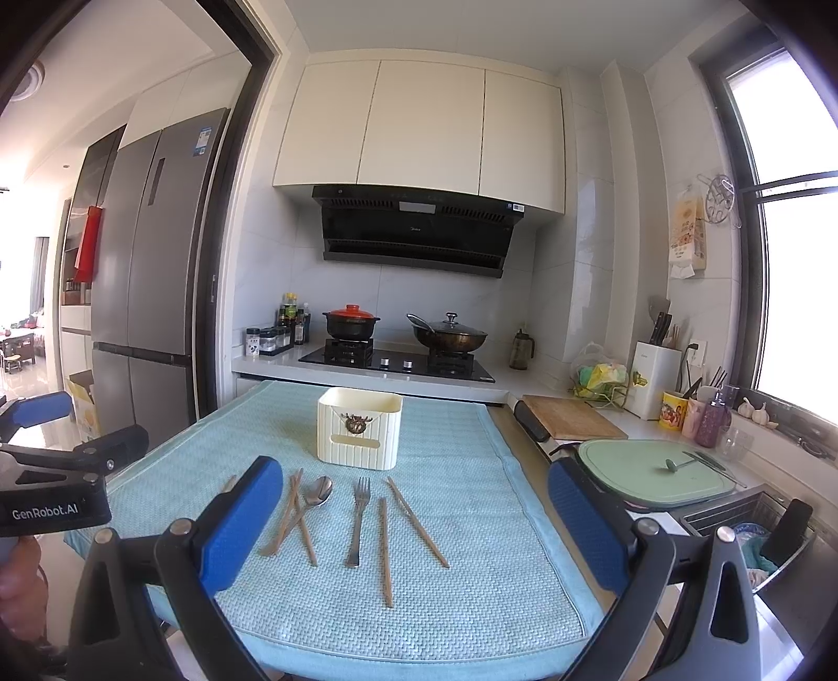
Should a centred tool travel away from or towards the left side of the frame to grab the wooden cutting board near (569, 419)?

Away from

Would the fridge near (158, 216) be on the right or left hand side of a person facing the camera head-on?

Right

